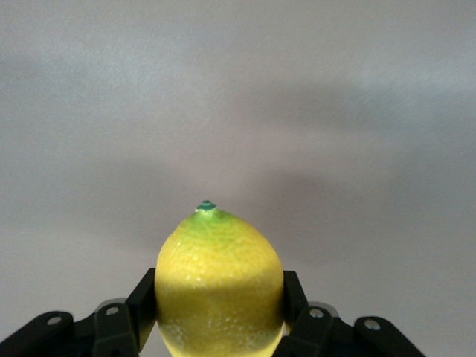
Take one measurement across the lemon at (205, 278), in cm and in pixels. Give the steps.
Real size ≈ 6.0 cm
Endpoints: (155, 278), (282, 278)
Size in the image = 282 − 155 = 127 px
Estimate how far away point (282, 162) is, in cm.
23.3
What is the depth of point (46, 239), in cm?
26.1
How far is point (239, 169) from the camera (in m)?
0.236
